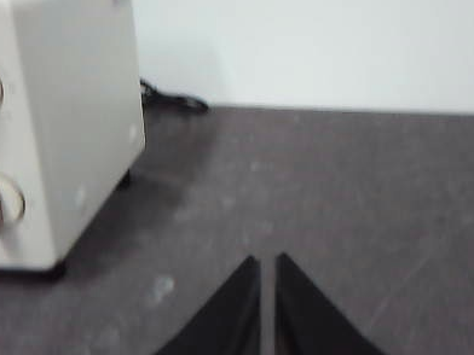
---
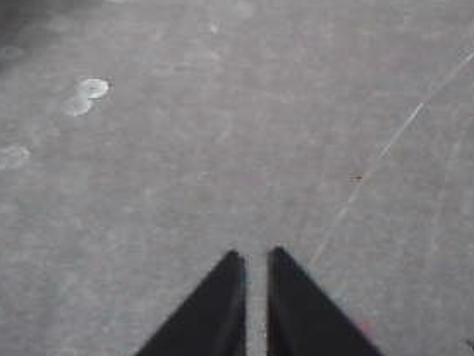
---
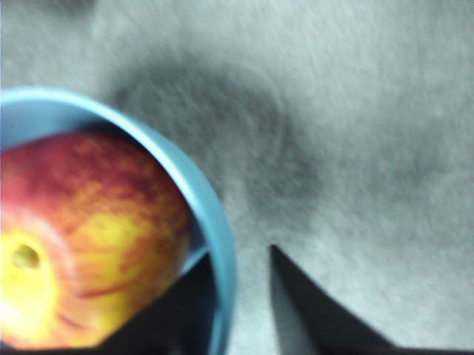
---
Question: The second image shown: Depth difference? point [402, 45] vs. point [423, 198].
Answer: Point [402, 45] is 8.6 centimetres farther back.

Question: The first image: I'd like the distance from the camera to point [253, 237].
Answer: I'd say 44.7 centimetres.

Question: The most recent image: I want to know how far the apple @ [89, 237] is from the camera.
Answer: Its depth is about 8.9 centimetres.

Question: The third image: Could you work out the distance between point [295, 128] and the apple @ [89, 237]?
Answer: ~8.3 centimetres

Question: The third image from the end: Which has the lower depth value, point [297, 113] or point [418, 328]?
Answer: Point [418, 328].

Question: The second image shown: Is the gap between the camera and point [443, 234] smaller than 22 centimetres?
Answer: no

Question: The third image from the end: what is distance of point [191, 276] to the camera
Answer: Roughly 40.3 centimetres.

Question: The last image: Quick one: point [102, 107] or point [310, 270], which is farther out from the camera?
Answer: Point [310, 270].

